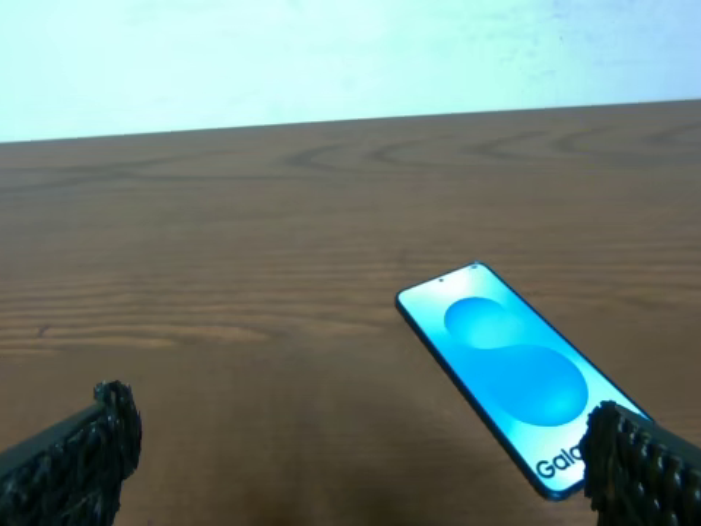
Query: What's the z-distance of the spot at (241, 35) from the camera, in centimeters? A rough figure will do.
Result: Approximately 52 cm.
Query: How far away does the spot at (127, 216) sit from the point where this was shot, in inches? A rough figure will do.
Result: Approximately 17 in.
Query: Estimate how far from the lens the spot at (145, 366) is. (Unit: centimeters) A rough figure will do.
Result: Approximately 30 cm.
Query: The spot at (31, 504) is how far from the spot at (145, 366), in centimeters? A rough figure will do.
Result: Approximately 24 cm.
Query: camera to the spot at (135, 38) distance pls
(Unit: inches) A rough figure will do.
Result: Approximately 20 in.
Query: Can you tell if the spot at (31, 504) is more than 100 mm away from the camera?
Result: No.
